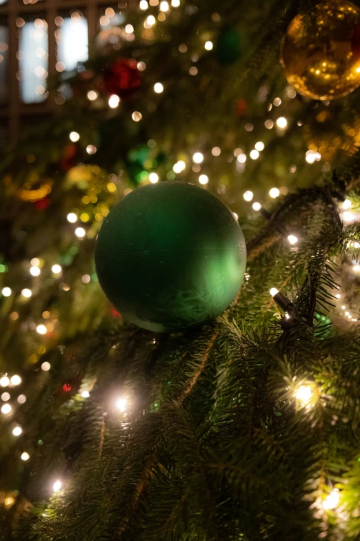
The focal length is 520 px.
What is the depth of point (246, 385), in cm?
61.4
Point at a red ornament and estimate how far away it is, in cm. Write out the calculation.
Pixel: (122, 77)
Endpoints: (113, 93), (132, 58)
Apparent span = √((132 − 113)² + (93 − 58)²) = 40 px
True span ≈ 9.5 cm
Depth = focal length × true span ÷ apparent span = 520 × 9.5 ÷ 40 = 123.5 cm
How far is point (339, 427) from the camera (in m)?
0.56
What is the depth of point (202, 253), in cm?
68.3
